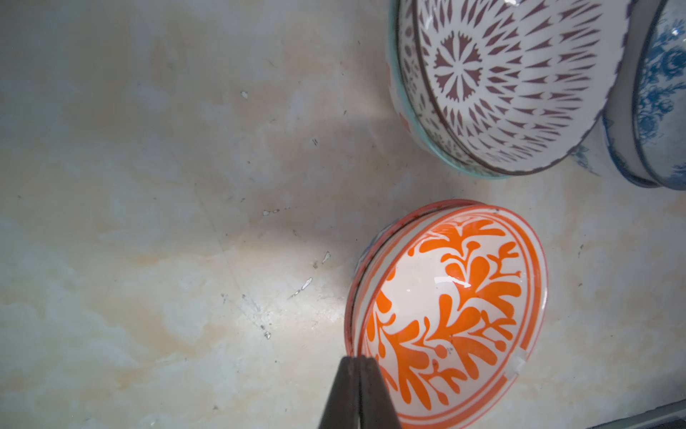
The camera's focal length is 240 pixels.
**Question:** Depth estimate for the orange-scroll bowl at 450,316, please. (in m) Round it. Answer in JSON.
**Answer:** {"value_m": 0.16}

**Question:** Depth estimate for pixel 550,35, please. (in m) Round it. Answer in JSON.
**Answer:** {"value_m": 0.13}

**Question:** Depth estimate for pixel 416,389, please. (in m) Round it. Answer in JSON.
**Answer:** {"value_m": 0.13}

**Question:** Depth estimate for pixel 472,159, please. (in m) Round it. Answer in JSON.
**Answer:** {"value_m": 0.10}

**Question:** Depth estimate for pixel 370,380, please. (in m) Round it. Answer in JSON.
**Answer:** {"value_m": 0.07}

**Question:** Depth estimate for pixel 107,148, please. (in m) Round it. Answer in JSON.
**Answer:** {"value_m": 0.12}

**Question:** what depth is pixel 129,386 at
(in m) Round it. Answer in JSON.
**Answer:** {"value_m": 0.15}

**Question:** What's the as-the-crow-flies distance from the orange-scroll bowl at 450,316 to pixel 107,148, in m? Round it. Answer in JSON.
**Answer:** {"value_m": 0.22}

